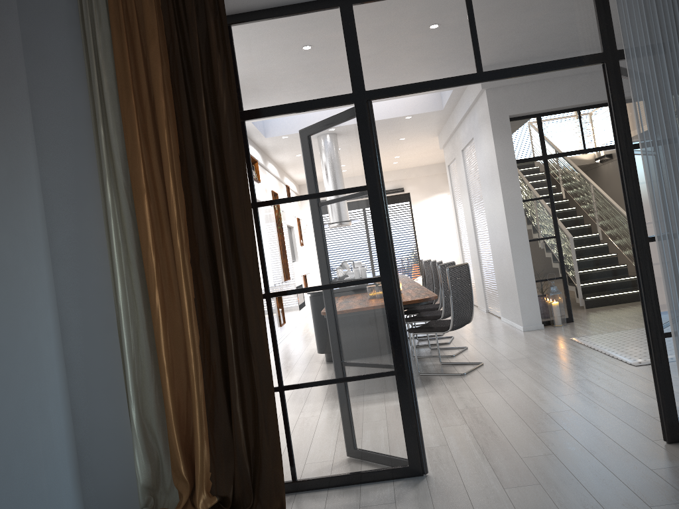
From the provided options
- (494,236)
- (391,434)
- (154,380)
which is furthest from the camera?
(494,236)

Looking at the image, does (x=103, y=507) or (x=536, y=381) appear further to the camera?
(x=536, y=381)

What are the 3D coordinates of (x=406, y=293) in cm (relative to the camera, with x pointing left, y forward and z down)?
(-68, 596, 55)

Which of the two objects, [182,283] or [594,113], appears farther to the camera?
[594,113]

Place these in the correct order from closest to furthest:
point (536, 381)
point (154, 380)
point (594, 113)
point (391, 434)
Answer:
point (154, 380) → point (391, 434) → point (536, 381) → point (594, 113)

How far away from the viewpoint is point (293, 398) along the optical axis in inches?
129

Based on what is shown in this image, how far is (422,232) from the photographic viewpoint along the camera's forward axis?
51.6 ft

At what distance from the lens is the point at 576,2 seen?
324 centimetres

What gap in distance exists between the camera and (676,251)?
294cm

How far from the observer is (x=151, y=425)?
3.01m

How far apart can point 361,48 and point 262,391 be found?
76.0 inches

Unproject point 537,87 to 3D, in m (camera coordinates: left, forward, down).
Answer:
(-2.48, 7.38, -1.91)

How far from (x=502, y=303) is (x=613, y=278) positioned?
186cm

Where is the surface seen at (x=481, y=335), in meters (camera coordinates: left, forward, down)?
(-1.81, 7.48, 1.23)

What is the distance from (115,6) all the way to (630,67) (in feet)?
8.80

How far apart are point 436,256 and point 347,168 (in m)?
12.7

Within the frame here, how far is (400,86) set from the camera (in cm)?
327

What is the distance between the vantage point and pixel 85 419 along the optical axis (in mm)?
3109

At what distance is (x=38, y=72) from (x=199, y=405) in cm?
197

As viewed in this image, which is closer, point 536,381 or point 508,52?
point 508,52

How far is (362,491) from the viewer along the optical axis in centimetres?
313

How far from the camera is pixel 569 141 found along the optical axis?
7.53m

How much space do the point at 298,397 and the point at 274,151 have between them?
4.55 ft
